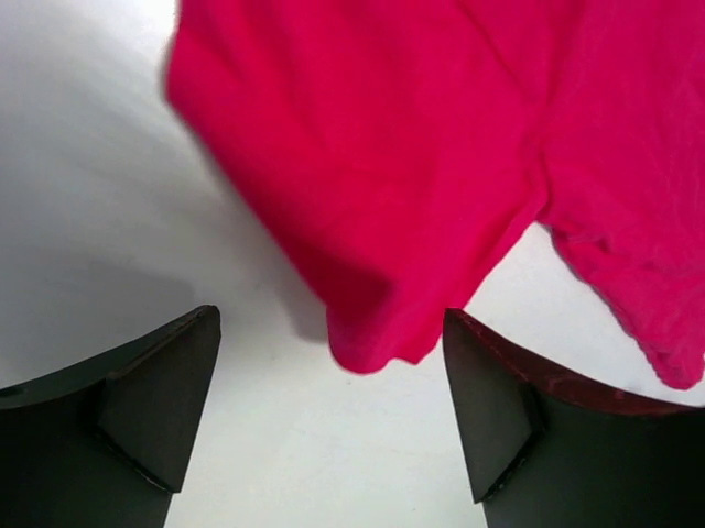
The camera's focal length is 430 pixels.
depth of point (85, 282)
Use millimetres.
I'd estimate 150mm.
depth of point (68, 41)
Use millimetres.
I'd estimate 116mm.
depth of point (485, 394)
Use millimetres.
I'd estimate 105mm.
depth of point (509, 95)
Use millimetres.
I'd estimate 185mm.
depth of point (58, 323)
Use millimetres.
I'd estimate 153mm.
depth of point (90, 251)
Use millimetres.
I'd estimate 146mm.
